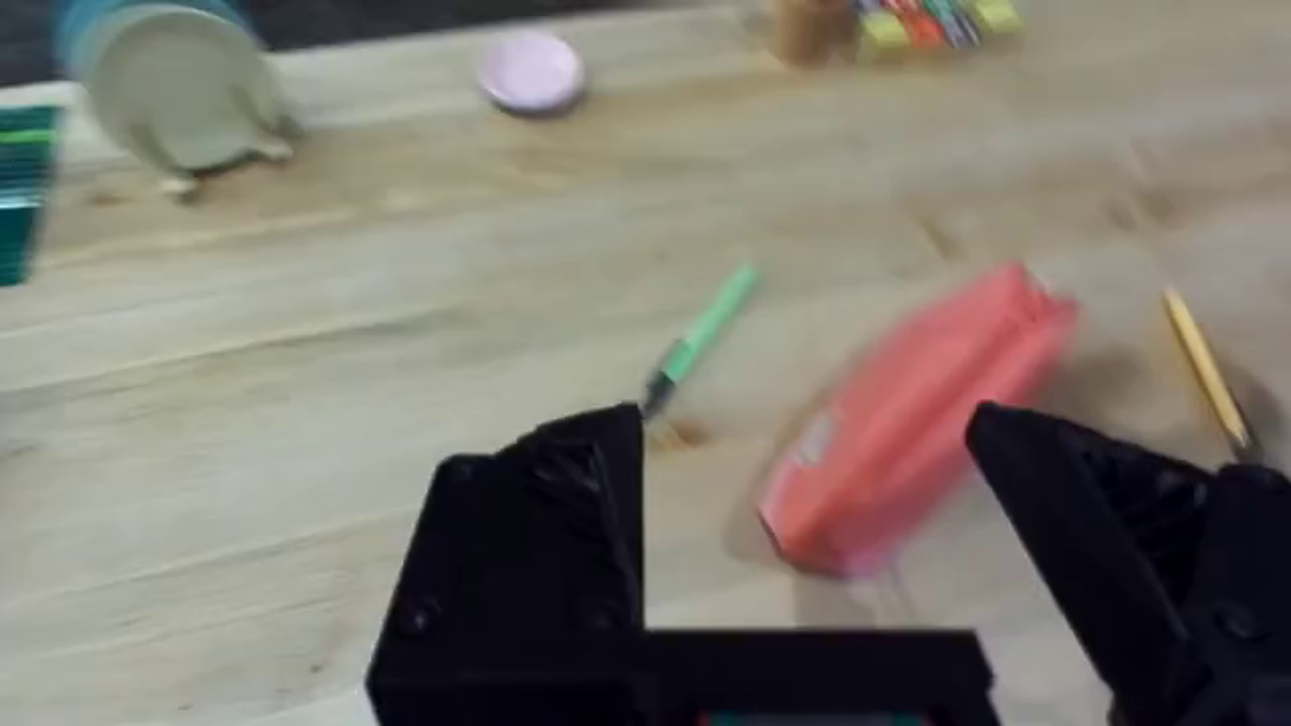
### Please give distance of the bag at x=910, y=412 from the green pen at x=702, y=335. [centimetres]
roughly 15.0cm

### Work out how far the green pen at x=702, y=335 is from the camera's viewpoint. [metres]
I'd say 0.498m.

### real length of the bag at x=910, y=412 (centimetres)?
Estimated 22.9cm.

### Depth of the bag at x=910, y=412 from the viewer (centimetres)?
Somewhere near 40.2cm.

